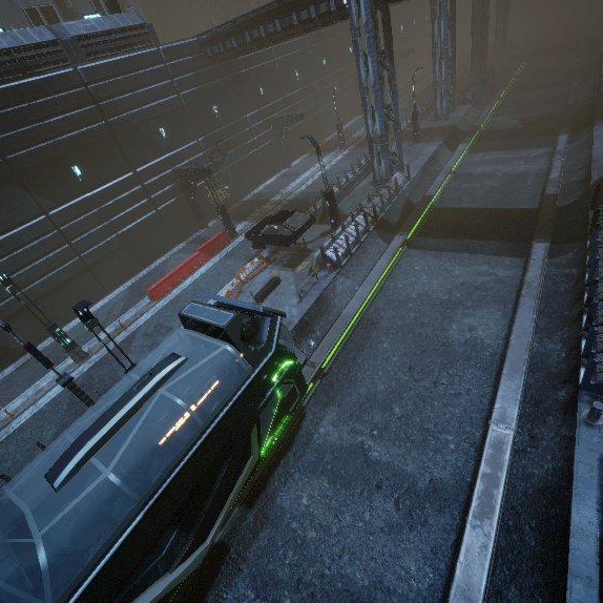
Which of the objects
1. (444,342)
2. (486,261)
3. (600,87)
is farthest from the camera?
(600,87)

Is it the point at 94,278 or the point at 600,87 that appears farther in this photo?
the point at 600,87

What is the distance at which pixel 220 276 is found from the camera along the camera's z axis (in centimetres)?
2043

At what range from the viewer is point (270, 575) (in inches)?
366

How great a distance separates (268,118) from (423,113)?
16.5 metres

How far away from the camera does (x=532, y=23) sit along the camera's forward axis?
64.6 metres

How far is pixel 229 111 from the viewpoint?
27.9 metres

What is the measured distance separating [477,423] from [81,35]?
2797 cm

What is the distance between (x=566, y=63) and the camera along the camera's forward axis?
4068 centimetres

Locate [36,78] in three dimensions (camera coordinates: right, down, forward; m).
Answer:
(-14.01, -11.84, 17.61)

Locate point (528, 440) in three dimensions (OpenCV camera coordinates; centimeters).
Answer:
(663, 403, 983)

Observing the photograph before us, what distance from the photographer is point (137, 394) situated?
766 centimetres

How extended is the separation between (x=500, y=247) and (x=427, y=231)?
4.26 metres

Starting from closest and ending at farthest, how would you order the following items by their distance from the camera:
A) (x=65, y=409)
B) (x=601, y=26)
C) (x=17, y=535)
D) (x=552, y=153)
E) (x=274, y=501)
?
(x=17, y=535)
(x=274, y=501)
(x=65, y=409)
(x=552, y=153)
(x=601, y=26)

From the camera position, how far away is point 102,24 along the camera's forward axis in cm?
2006

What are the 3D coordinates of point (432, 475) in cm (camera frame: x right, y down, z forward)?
(385, 509, 1001)

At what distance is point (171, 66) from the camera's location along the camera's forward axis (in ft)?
75.9

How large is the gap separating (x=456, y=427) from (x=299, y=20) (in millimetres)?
23492

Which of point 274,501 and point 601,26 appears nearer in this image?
point 274,501

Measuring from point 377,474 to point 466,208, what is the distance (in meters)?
17.3

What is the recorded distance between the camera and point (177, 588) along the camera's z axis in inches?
342

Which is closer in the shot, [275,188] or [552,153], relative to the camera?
[552,153]

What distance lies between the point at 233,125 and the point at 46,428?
25001 millimetres
